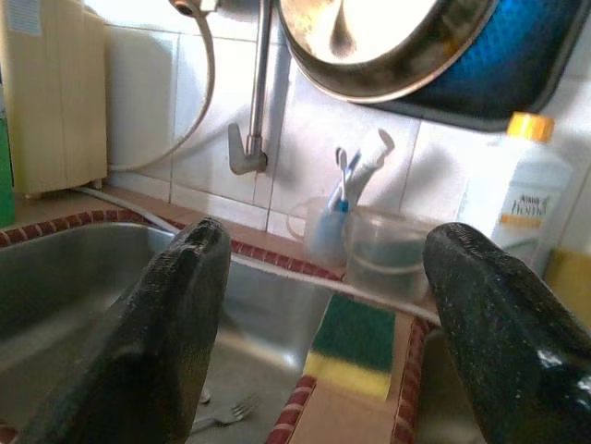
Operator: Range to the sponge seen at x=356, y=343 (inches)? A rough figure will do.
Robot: Approximately 12 inches.
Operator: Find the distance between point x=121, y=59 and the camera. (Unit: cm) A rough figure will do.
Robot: Approximately 61 centimeters.
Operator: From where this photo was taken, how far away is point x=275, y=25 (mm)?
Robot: Approximately 500 millimeters.
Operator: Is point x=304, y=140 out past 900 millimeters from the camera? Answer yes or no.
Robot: No.
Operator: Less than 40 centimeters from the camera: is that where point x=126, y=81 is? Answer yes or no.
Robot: No.
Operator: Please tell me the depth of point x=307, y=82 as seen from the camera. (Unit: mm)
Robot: Approximately 512 millimeters.
